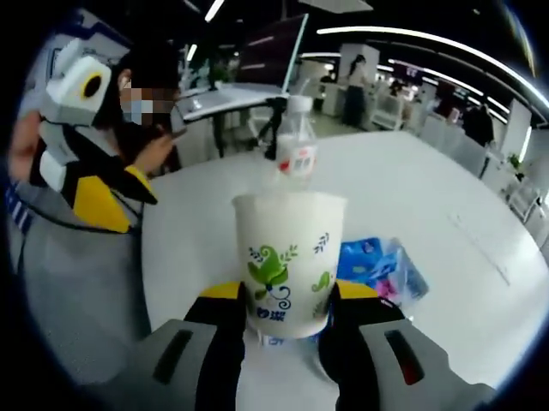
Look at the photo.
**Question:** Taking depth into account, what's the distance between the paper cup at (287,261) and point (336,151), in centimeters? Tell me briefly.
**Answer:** Best guess: 47.0 centimetres.

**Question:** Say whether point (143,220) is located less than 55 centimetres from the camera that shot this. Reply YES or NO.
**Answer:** YES.

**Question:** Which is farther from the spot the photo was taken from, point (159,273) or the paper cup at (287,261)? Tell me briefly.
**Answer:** point (159,273)

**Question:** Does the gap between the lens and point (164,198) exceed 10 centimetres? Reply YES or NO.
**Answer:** YES.

